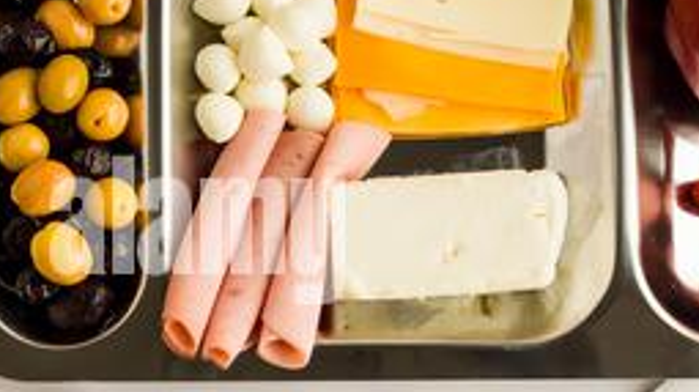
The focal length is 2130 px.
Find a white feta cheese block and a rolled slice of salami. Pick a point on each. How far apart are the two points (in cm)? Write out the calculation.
White feta cheese block: at (448, 237), depth: about 73.7 cm
Rolled slice of salami: at (217, 231), depth: about 73.6 cm
Gap in the image plane: about 8.0 cm
Depth gap = 73.7 - 73.6 = 0.1 cm
Straight-line distance = sqrt(gap in the image plane^2 + depth gap^2) = sqrt(8.0^2 + 0.1^2) = 8.0 cm
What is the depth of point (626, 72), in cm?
75.1
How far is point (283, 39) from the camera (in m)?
0.758
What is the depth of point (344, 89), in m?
0.767
